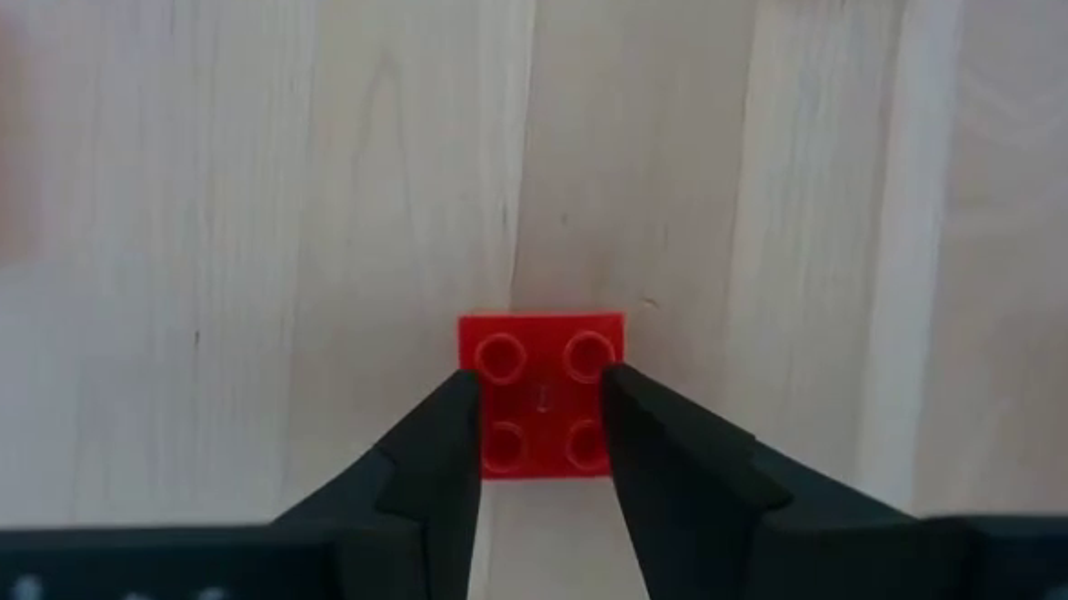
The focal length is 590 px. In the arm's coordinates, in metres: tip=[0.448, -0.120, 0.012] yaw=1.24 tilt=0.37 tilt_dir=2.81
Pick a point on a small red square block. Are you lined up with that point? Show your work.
Small red square block: at (543, 380)
Going straight down, the gripper lands at: (545, 401)
Offset right in the image: about 0.000 m
Offset up in the image: about 0.004 m
Image right, in the arm's axes = (cos(yaw), sin(yaw)) = (cos(1.24), sin(1.24)) = (0.325, 0.946)
Image up, in the arm's axes = (-sin(yaw), cos(yaw)) = (-0.946, 0.325)
Move = offset right * image right + offset up * image up = 0.000 * (0.325, 0.946) + 0.004 * (-0.946, 0.325) = (-0.004, 0.001) m
Goal = tip + move = (0.448, -0.120) + (-0.004, 0.001) = (0.444, -0.119) m
Distance to move = sqrt((-0.004)^2 + 0.001^2) = 0.004 m
Lined up (within 0.02 m)? 0.004 < 0.02, so yes
